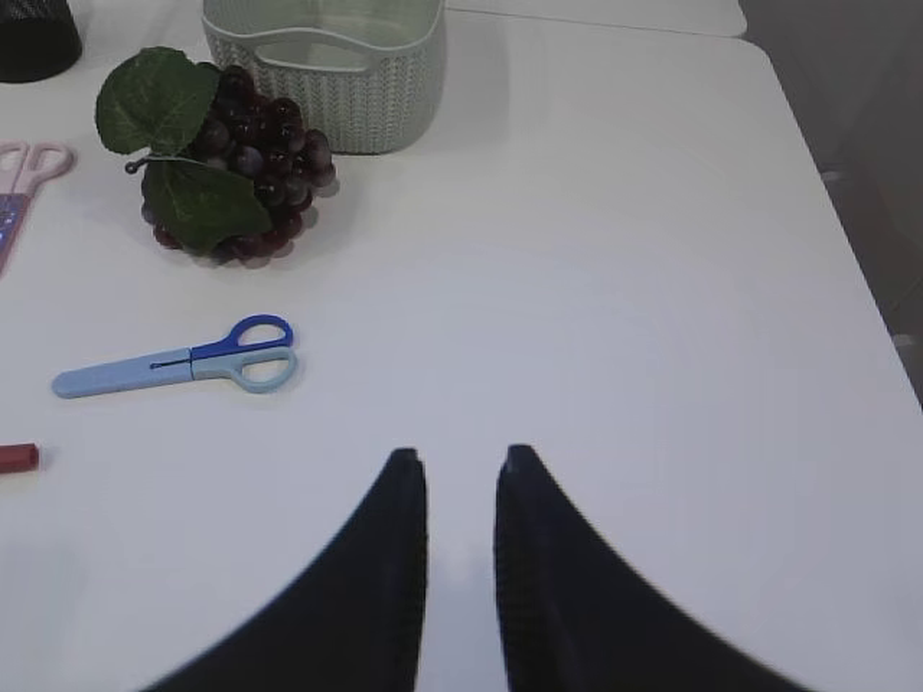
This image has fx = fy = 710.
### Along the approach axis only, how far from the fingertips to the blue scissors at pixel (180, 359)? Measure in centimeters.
25 cm

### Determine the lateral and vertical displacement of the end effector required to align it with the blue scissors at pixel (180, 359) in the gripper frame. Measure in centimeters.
left 15 cm; down 11 cm

